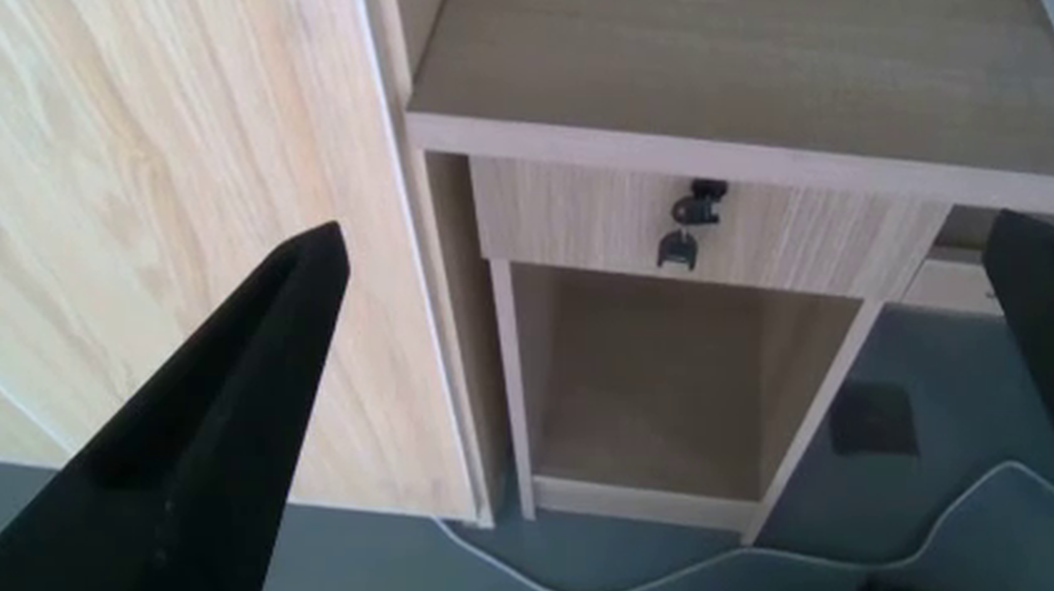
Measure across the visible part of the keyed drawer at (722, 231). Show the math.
Physical span ~ 28.7 cm
Edges: (479, 207), (925, 252)
Apparent span = sqrt((925 - 479)**2 + (252 - 207)**2) = 448 px
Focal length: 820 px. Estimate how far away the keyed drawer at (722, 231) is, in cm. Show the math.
Distance from the camera = focal length * physical span / apparent span = 820 * 28.7 / 448 = 52.5 cm
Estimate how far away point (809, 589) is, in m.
1.026
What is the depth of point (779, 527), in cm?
106.8
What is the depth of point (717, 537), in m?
1.064
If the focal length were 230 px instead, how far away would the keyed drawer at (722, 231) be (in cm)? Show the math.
Distance from the camera = focal length * physical span / apparent span = 230 * 28.7 / 448 = 14.7 cm
